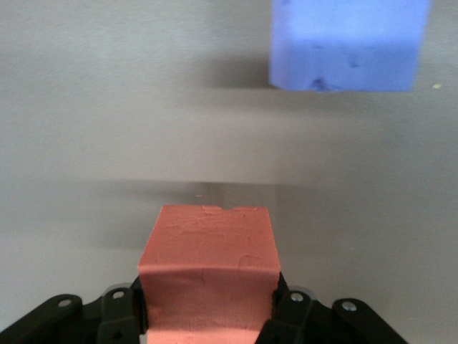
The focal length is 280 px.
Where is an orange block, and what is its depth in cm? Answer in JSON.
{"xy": [209, 266], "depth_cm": 11.5}
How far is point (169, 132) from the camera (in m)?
0.20
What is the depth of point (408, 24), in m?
0.12
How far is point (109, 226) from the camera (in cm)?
23.4
